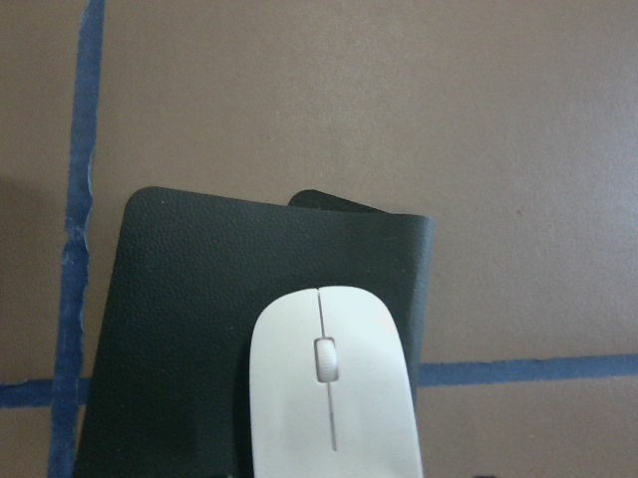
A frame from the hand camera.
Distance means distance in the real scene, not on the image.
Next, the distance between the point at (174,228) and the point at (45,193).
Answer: 5.3 cm
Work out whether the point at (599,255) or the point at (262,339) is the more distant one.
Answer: The point at (599,255), by depth.
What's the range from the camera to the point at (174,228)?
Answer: Roughly 19.5 cm.
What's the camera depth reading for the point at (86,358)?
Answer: The depth is 17.7 cm.
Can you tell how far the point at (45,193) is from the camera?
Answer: Around 18.8 cm.
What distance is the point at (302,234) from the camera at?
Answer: About 20.3 cm.
